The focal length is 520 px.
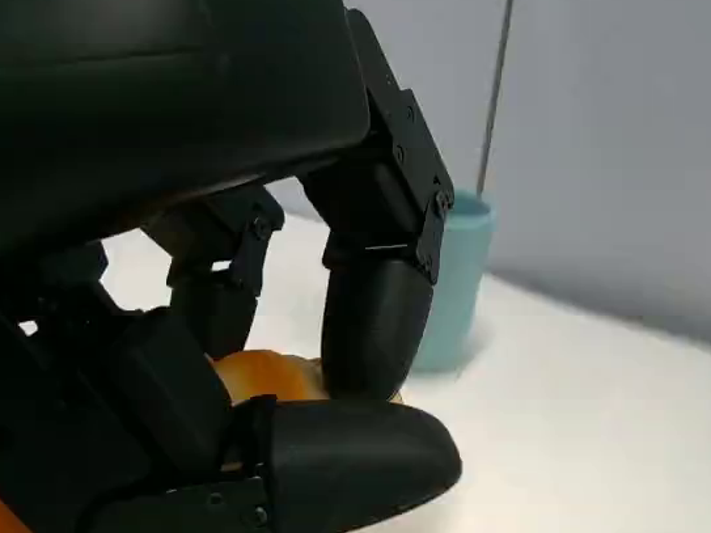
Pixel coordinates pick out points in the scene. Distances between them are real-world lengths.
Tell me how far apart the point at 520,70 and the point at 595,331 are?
18.5 centimetres

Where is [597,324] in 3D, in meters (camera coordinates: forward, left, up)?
(0.353, -0.170, -0.040)

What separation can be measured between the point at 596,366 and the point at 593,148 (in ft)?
0.47

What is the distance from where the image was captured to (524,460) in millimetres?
228

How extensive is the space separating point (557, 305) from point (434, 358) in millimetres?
147

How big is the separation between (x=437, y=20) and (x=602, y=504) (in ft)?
1.07

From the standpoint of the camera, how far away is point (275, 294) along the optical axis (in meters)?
0.38

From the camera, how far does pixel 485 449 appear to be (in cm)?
23.4

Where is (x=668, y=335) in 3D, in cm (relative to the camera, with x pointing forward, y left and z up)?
(34.2, -21.5, -4.8)

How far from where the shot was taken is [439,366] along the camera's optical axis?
0.28 m

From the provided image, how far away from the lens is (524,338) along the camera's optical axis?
0.33 meters

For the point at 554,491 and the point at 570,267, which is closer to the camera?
the point at 554,491

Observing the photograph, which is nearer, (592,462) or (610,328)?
(592,462)

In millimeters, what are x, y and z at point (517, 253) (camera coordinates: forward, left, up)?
(398, -127, 10)

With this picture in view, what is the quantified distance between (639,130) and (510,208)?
105 millimetres

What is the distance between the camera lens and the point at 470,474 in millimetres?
219

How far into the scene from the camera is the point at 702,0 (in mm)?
271

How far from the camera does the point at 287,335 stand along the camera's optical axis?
325 mm

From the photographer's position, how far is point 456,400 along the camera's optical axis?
267 mm

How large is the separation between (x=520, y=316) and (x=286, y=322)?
0.16 metres
